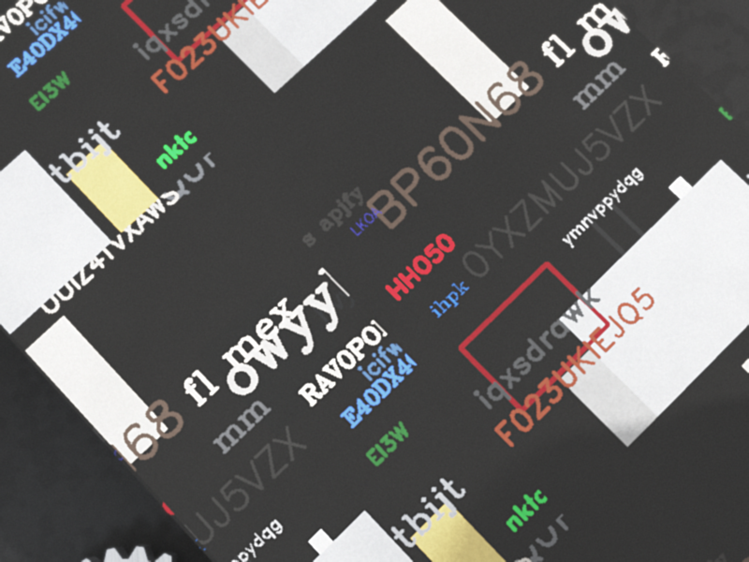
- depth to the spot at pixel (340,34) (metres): 0.264
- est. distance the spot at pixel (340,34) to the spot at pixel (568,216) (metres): 0.071
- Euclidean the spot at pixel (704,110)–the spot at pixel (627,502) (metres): 0.095
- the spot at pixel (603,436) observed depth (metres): 0.246
